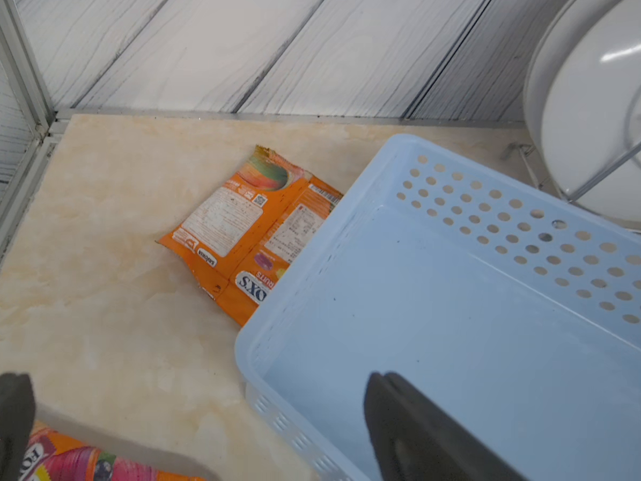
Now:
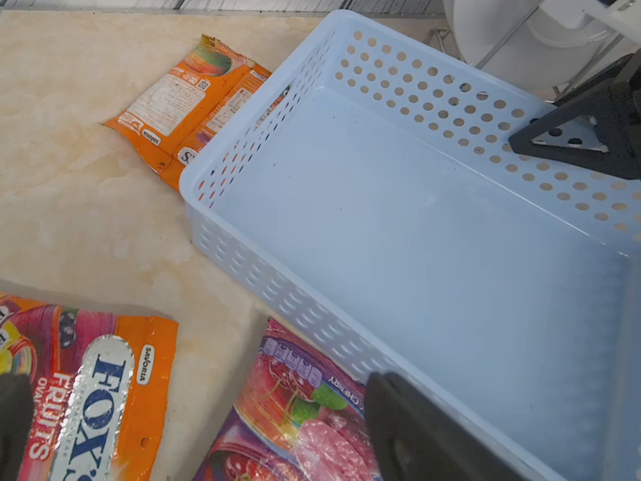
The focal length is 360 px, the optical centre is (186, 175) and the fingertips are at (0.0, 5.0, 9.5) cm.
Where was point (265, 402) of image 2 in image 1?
out of view
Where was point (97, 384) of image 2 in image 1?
out of view
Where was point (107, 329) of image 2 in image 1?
out of view
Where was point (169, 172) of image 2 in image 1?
[225, 297]
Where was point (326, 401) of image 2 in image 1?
out of view
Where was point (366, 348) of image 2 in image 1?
out of view
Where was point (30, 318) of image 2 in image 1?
[64, 465]
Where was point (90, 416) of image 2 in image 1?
out of view
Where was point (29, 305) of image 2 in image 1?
[65, 446]
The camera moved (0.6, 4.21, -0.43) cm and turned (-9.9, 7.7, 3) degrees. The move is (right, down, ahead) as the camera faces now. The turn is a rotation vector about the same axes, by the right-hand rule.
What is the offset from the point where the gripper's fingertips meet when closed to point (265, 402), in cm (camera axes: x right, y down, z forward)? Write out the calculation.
Same point in image 1: out of view, so can't triangulate
Estimated depth ≈ 23.0 cm
Right of the camera ≈ 5.0 cm
Down from the camera ≈ 13.5 cm
Offset = (right, down, depth) − fingertips = (5.0, 13.5, 23.0) − (0.0, 5.0, 9.5) = (5.0, 8.5, 13.5) cm
Between the fingers? no
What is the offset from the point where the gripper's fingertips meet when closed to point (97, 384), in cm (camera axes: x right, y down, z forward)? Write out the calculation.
Same point in image 1: out of view, so can't triangulate
Estimated depth ≈ 23.1 cm
Right of the camera ≈ -5.7 cm
Down from the camera ≈ 12.5 cm
Offset = (right, down, depth) − fingertips = (-5.7, 12.5, 23.1) − (0.0, 5.0, 9.5) = (-5.7, 7.5, 13.6) cm
Between the fingers? no
